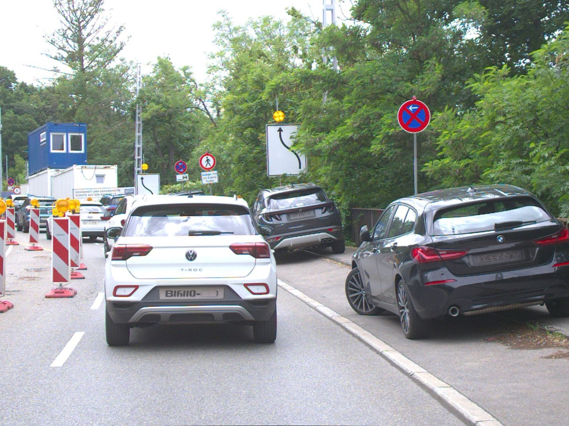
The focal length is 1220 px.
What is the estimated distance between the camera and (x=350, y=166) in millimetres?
28245

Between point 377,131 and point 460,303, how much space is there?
15676 millimetres

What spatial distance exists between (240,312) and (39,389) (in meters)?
2.38

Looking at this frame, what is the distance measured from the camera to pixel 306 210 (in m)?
26.1

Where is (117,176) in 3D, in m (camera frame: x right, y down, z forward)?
(-9.34, -2.01, 67.94)

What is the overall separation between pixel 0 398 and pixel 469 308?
4.79 metres

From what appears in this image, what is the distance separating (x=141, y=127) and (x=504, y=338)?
202ft

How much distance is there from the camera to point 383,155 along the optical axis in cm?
2943

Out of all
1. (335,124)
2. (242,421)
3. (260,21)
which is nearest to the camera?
(242,421)

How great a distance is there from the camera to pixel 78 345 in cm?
1283

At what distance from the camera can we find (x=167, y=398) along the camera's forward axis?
9.43 m

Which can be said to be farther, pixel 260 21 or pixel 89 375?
pixel 260 21

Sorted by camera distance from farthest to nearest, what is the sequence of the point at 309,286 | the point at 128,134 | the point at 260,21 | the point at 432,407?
the point at 128,134 → the point at 260,21 → the point at 309,286 → the point at 432,407

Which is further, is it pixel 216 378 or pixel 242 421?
pixel 216 378

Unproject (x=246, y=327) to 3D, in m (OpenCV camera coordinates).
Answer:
(-0.38, 1.13, 12.06)

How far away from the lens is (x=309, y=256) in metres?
28.2

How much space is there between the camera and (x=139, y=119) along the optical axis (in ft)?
234

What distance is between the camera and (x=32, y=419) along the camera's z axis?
8.41 metres

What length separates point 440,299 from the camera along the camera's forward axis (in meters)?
11.8

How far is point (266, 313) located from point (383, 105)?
19743 mm

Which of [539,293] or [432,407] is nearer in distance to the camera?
[432,407]

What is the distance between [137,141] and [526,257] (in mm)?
61939

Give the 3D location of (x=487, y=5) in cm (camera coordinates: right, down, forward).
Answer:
(443, -450, 2668)
